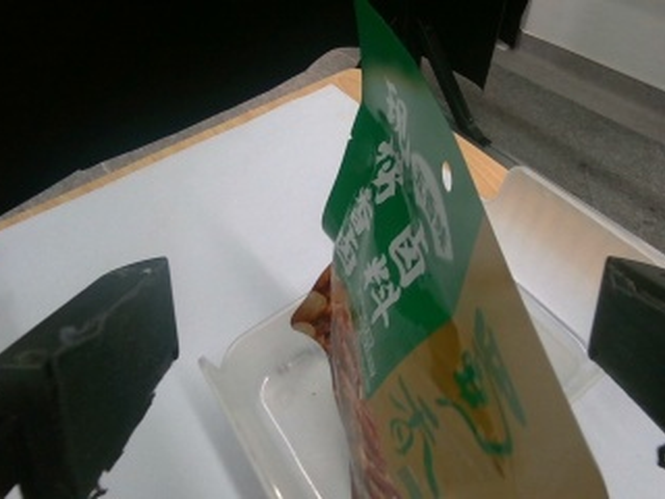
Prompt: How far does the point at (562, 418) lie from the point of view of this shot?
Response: The depth is 8.6 centimetres.

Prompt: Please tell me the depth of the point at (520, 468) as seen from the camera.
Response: I'd say 10.5 centimetres.

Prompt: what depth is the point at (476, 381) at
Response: Approximately 12.2 centimetres.

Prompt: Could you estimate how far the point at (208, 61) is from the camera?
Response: Looks like 124.0 centimetres.

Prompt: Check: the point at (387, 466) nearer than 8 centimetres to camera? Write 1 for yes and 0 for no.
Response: 0

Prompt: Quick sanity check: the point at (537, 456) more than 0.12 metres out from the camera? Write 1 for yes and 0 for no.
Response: 0

